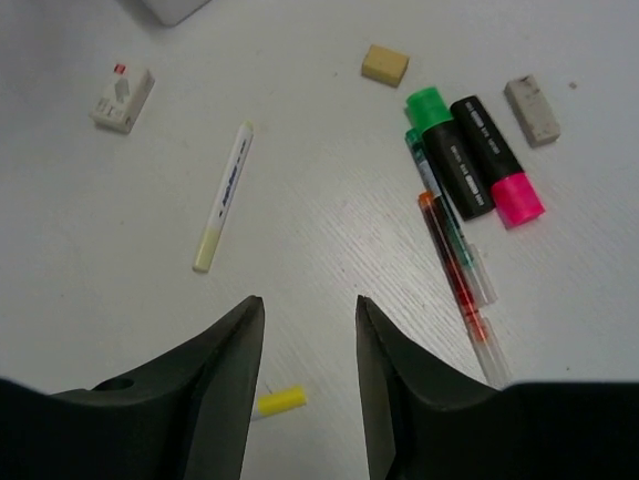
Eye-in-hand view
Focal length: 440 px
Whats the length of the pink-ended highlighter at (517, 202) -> 4.1 in
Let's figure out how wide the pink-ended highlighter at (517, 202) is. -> 1.1 in
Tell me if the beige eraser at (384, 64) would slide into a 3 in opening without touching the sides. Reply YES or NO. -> YES
